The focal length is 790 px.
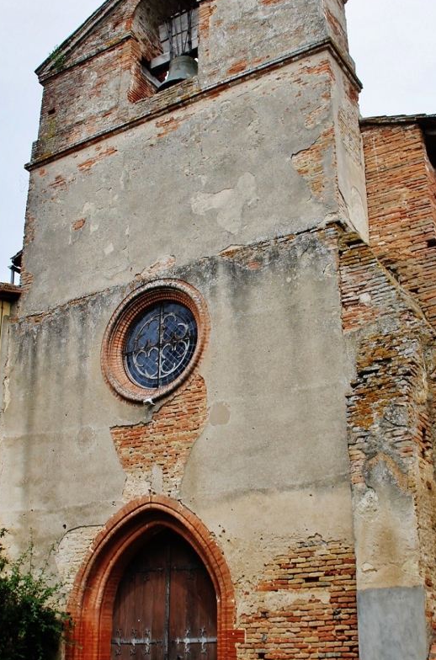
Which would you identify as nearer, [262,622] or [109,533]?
[262,622]

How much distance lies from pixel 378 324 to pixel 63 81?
7681 millimetres

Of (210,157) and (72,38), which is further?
(72,38)

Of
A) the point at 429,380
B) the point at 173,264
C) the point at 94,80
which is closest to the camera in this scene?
the point at 429,380

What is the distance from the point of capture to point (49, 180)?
496 inches

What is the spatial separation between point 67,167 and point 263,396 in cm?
558

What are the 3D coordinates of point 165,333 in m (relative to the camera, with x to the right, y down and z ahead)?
(-0.69, 0.05, 10.37)

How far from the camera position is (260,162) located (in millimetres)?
10165

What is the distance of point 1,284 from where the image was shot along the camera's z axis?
471 inches

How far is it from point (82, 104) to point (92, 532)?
686cm

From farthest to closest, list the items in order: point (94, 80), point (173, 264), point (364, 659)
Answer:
point (94, 80), point (173, 264), point (364, 659)

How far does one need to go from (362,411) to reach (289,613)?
219cm

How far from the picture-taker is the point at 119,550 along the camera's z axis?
9571mm

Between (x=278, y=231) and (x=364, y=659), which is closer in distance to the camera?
(x=364, y=659)

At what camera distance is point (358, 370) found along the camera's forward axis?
27.3 ft

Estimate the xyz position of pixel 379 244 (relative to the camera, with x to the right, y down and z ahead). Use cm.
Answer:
(208, -110, 1021)

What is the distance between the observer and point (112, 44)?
1294 cm

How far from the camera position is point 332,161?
958 cm

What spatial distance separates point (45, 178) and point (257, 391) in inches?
226

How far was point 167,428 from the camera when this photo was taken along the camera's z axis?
9542mm

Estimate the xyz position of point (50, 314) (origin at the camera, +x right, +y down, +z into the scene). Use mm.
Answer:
(-2397, -219, 11465)

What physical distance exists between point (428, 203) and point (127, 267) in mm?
4081

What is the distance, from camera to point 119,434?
9.96 metres
